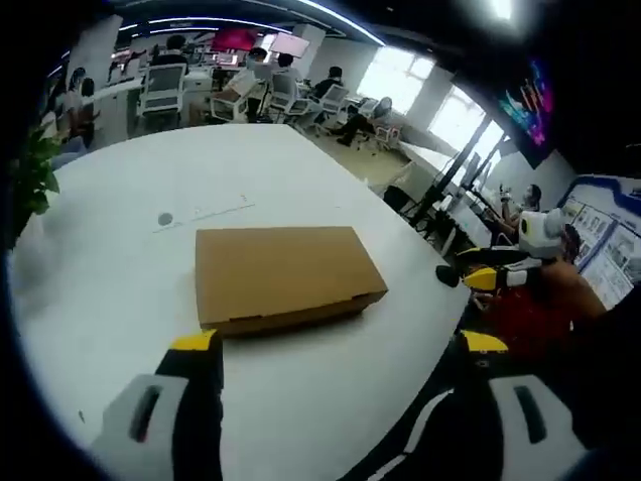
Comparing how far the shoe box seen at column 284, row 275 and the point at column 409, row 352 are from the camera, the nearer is the shoe box seen at column 284, row 275.
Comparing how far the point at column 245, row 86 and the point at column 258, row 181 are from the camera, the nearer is the point at column 258, row 181.
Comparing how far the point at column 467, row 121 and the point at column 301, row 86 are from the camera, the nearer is the point at column 301, row 86.
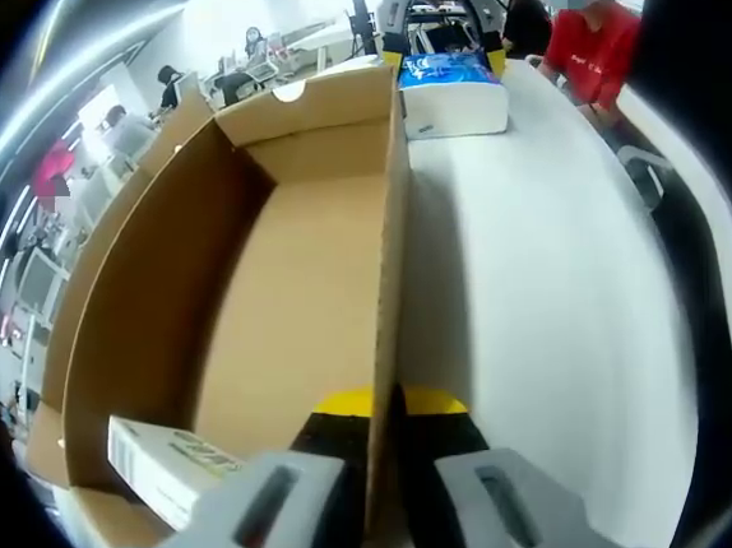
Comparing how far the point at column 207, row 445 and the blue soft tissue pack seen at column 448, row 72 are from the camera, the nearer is the point at column 207, row 445.
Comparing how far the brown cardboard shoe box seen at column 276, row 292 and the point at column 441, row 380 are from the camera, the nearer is the point at column 441, row 380.
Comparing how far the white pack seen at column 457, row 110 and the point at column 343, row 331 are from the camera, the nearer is the point at column 343, row 331.
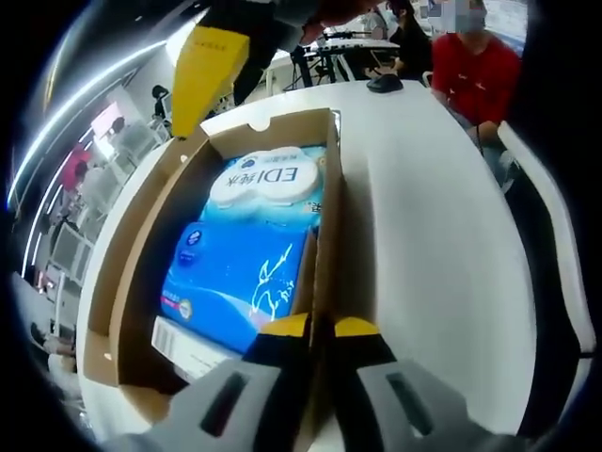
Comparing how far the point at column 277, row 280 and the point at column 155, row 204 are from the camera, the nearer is the point at column 277, row 280.
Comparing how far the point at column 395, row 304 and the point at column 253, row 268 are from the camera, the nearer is the point at column 253, row 268.
